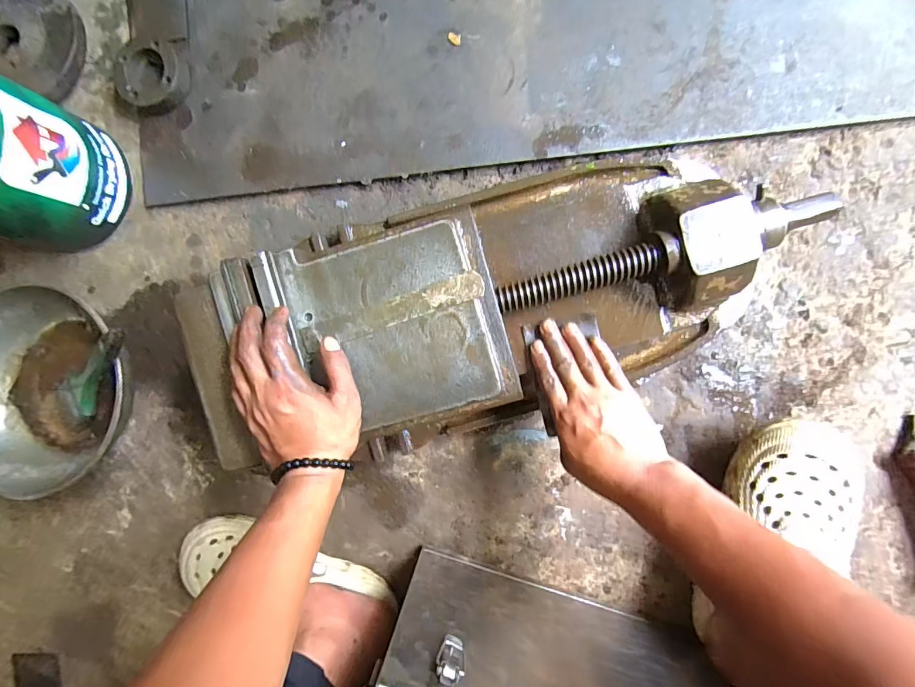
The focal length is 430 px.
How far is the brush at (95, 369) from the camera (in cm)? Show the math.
Edges: (115, 329), (79, 422)
Real span across the view ≈ 11.1 cm
Apparent span = √((115 - 79)² + (422 - 329)²) = 100 px
Distance = focal length × real span / apparent span = 430 × 11.1 / 100 = 47.7 cm
